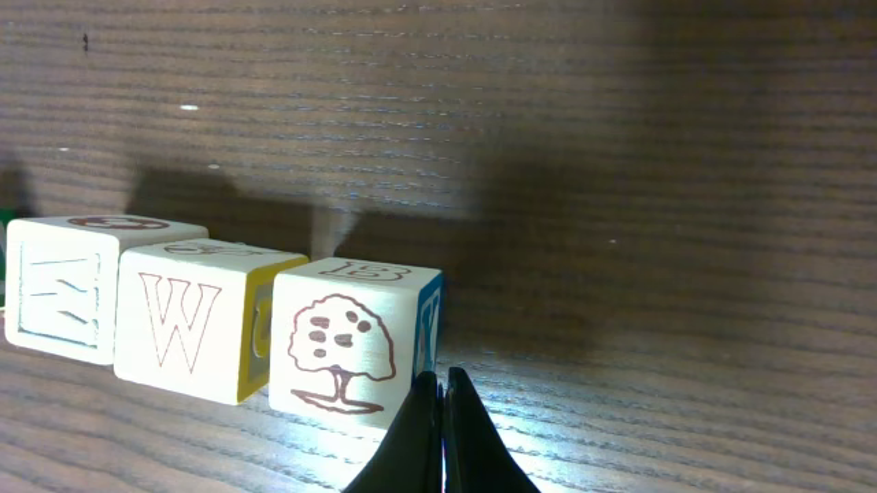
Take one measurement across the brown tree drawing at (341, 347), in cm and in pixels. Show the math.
Real size ≈ 2.4 cm
Endpoints: (341, 295), (341, 412)
Size in pixels = 412 − 295 = 117 px
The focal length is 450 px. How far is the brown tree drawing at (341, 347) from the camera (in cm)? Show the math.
Depth = focal length × real size / size in pixels = 450 × 2.4 / 117 = 9.2 cm
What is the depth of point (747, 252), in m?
0.10
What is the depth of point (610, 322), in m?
0.11
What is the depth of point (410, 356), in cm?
8.6
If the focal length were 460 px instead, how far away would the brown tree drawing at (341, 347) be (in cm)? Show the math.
Depth = focal length × real size / size in pixels = 460 × 2.4 / 117 = 9.4 cm
